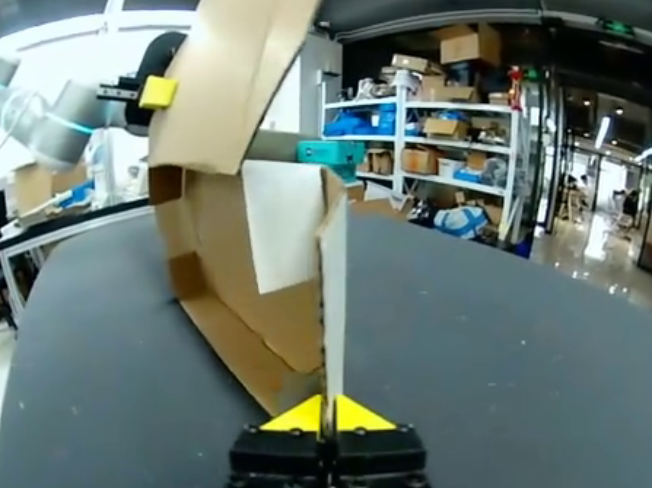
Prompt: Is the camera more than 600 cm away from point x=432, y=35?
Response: No.

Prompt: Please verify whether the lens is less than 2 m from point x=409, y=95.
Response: No.

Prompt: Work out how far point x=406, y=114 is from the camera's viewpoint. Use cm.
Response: 275.8 cm.

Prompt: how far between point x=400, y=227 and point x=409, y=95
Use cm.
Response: 261.3 cm.

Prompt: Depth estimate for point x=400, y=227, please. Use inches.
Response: 23.2 in.

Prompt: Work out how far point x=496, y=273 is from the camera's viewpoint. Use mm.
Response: 383 mm.

